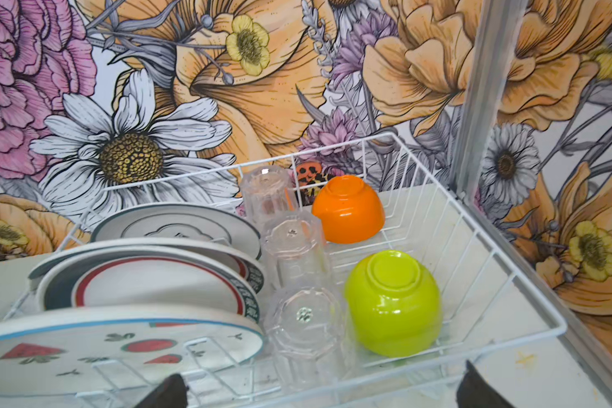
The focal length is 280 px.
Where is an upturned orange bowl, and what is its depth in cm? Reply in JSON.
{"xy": [347, 210], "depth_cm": 38.8}
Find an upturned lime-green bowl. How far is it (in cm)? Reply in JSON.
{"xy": [394, 304], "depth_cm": 26.6}
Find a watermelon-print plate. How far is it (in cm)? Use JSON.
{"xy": [95, 347], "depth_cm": 21.8}
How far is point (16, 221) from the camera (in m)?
0.49
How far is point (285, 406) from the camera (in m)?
0.28
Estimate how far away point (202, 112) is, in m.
0.42
